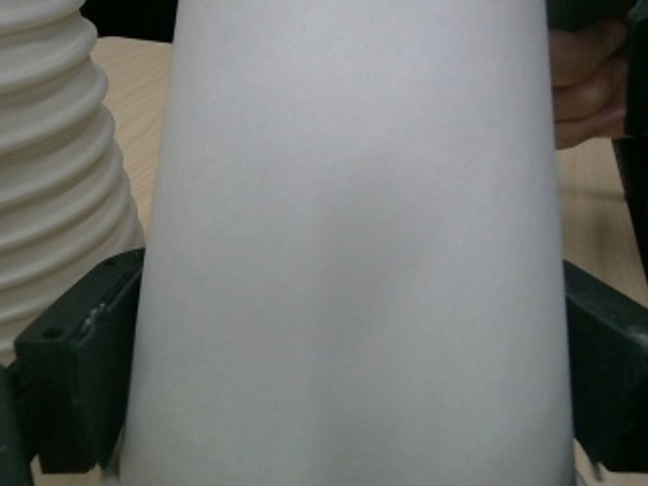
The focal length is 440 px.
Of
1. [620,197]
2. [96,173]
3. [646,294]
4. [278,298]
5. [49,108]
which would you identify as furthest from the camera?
[620,197]

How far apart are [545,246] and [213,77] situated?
5.6cm

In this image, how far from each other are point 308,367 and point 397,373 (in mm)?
12

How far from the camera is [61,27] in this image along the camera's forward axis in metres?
0.10

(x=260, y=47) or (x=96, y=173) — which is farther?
(x=96, y=173)

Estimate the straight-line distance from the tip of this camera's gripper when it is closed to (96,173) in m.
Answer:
0.08

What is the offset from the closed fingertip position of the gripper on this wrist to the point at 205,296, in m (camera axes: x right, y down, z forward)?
(-0.016, 0.000, -0.052)

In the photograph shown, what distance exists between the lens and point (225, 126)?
0.06 meters

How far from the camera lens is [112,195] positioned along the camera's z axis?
0.14 m

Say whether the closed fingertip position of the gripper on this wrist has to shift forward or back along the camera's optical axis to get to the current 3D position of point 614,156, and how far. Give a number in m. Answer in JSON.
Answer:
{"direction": "forward", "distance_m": 0.236}

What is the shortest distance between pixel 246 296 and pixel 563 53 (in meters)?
0.15

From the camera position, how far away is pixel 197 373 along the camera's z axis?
0.06m

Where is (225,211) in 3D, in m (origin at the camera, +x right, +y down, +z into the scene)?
(-0.014, -0.004, 0.061)

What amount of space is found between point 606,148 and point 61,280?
0.39m

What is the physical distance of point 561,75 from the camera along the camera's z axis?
0.516 ft

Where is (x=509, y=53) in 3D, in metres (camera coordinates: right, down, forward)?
(0.026, -0.027, 0.064)

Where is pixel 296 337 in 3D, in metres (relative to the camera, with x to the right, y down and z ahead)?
(-0.004, 0.013, 0.059)

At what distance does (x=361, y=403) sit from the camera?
0.06 meters

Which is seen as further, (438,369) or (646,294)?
(646,294)

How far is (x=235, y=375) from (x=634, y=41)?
0.260ft

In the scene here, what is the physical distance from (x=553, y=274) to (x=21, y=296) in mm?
133

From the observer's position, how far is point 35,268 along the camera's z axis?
0.388 feet

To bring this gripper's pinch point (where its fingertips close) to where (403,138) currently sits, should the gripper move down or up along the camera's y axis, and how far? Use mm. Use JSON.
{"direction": "up", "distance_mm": 21}

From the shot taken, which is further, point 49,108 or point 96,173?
point 96,173

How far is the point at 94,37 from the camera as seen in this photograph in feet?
0.40

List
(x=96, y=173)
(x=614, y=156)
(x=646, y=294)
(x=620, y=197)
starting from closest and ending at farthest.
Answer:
1. (x=96, y=173)
2. (x=646, y=294)
3. (x=620, y=197)
4. (x=614, y=156)

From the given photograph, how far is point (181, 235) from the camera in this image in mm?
65
